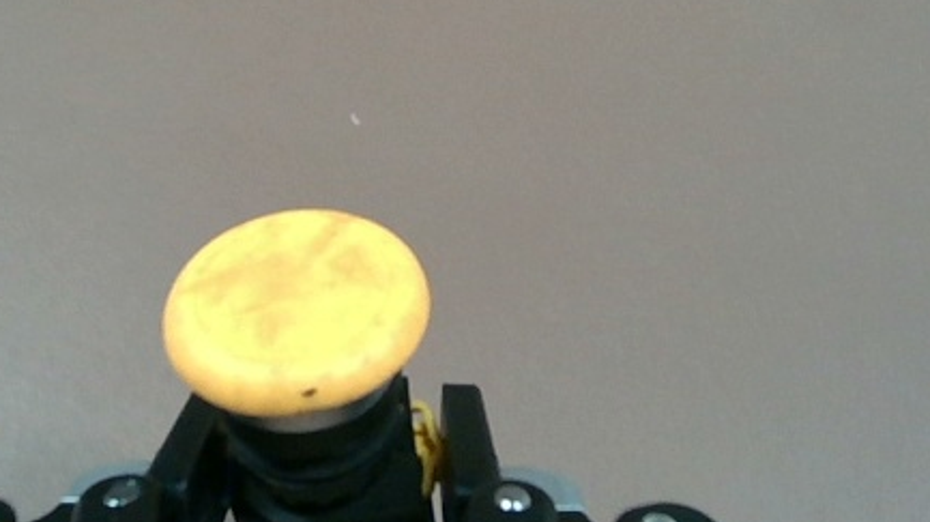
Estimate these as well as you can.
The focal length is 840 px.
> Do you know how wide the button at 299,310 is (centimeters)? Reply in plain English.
To grasp the button at 299,310, the gripper must open about 3.7 centimeters.
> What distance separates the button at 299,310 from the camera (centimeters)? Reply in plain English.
The button at 299,310 lies at roughly 11.7 centimeters from the camera.
